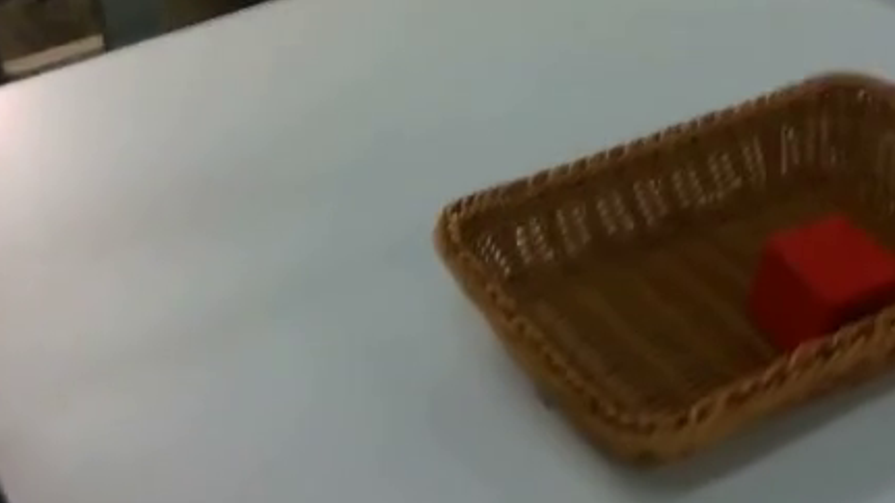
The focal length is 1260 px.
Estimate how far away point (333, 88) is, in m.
0.869
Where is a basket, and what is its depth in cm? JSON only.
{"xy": [609, 265], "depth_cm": 68.1}
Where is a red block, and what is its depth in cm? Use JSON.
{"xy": [825, 275], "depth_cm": 59.0}
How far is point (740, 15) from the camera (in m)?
0.930
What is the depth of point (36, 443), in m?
0.614
